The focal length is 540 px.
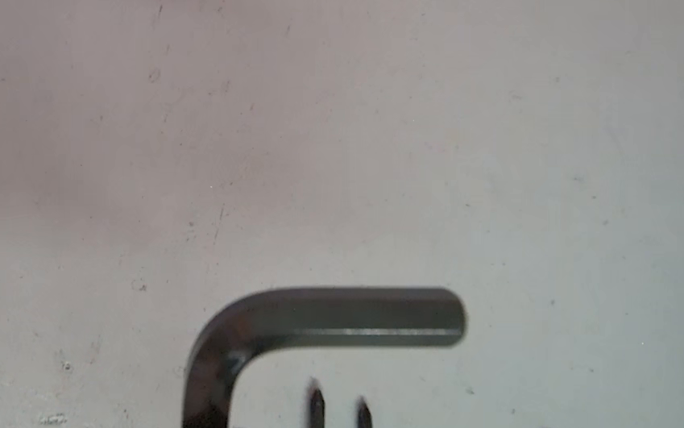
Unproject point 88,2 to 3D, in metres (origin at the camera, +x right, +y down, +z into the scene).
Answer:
(-0.084, -0.067, 0.162)

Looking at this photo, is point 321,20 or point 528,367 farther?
point 528,367

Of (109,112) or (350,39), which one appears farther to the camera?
(350,39)

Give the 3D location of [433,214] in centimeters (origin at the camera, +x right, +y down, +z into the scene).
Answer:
(2.8, -0.1, 20.2)

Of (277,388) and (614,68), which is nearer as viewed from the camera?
(277,388)

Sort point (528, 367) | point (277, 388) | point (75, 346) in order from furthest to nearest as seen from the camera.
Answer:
point (528, 367), point (277, 388), point (75, 346)

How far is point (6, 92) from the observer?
0.154 meters

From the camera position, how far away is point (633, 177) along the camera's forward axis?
0.741 ft

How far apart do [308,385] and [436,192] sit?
75mm

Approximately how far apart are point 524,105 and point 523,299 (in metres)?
0.063

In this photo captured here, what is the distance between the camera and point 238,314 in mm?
86

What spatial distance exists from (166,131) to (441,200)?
0.317 feet

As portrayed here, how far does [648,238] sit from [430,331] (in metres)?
0.163

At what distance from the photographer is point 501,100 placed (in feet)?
0.689

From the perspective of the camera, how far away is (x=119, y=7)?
0.166m

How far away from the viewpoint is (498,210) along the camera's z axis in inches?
8.24

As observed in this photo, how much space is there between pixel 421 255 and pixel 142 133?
0.102m

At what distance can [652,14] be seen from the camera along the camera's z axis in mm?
229

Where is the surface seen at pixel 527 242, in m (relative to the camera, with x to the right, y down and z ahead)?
(0.059, 0.008, 0.213)

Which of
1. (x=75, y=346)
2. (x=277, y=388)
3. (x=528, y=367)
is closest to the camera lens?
(x=75, y=346)

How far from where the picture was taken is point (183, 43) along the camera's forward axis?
17.3 centimetres

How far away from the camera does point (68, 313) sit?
16.1 centimetres
